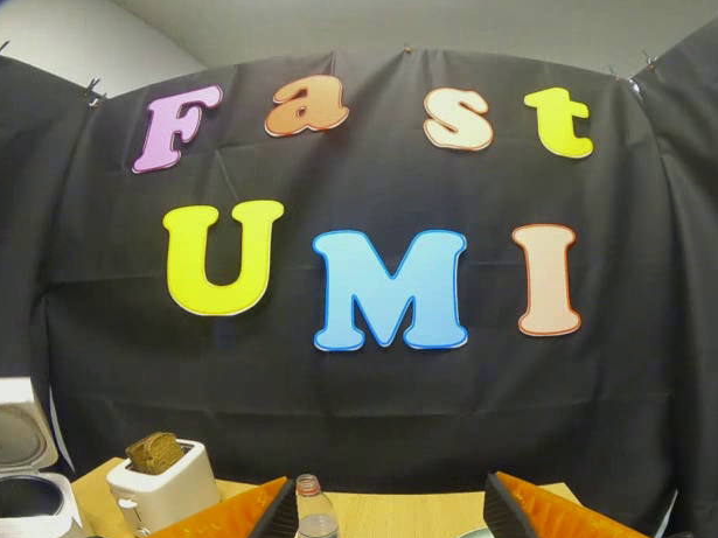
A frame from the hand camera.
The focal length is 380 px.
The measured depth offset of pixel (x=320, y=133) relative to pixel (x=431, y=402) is 15.0 cm.
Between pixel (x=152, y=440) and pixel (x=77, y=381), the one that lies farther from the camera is pixel (x=77, y=381).
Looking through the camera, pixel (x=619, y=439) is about 65.7 cm away.
